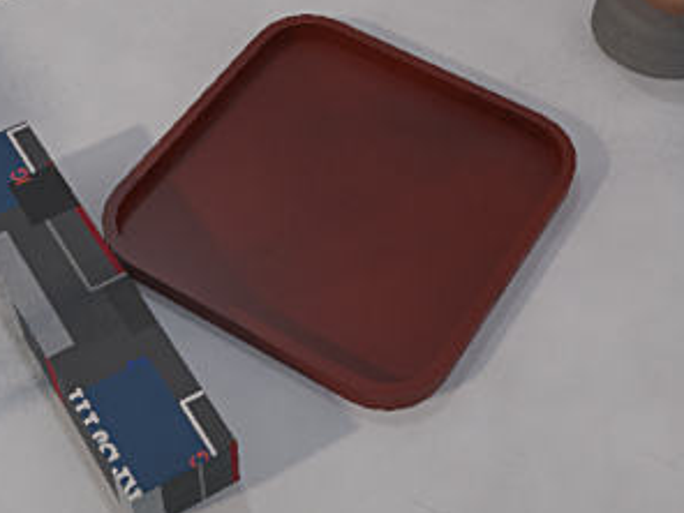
How far does the surface at (199,259) lie from the point of view of this shot? The z-distance from the camera to the surface at (199,259) is 57.1 centimeters.
Find the real distance, not the image one, between the box located at (88,329) and the tray located at (343,209). As the crow flies, the box located at (88,329) to the tray located at (343,209) is 14.3 centimeters.
Determine whether the surface at (149,315) is positioned farther from the camera than the surface at (532,158). Answer yes or no. no
The box located at (88,329) and the surface at (130,26): which one is nearer to the camera? Of the box located at (88,329) and the surface at (130,26), the lower depth value goes to the box located at (88,329).
Find the depth of the tray located at (343,209). Looking through the camera, the tray located at (343,209) is about 59.1 centimeters away.
